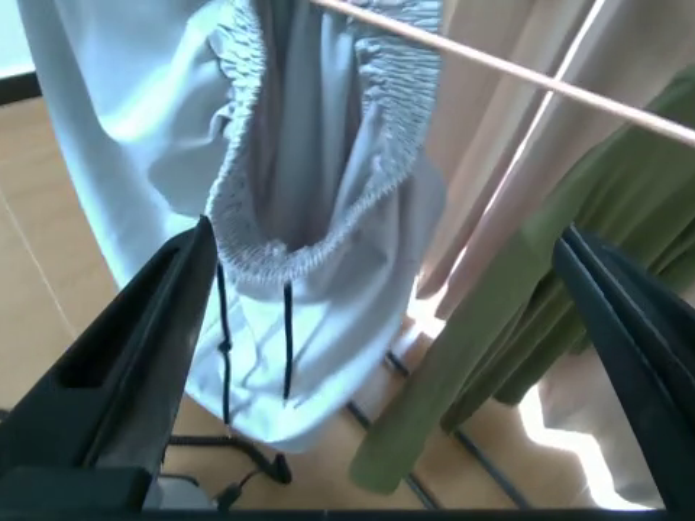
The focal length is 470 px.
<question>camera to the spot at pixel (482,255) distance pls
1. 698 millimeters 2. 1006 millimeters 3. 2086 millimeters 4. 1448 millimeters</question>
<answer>2.</answer>
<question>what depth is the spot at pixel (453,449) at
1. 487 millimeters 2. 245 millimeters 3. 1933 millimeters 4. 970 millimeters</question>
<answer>4.</answer>
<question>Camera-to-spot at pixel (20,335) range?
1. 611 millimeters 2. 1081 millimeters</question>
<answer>2.</answer>
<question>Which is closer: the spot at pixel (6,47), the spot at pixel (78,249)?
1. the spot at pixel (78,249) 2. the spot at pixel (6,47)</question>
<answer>1.</answer>
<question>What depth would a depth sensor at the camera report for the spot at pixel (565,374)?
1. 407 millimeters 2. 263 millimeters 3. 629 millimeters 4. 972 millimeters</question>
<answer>4.</answer>
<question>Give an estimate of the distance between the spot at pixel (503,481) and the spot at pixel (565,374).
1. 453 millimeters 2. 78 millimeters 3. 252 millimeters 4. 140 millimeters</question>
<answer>3.</answer>
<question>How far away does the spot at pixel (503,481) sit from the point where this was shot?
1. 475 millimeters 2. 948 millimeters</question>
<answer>2.</answer>
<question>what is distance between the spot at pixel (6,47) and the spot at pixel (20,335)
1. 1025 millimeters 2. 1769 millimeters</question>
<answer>1.</answer>
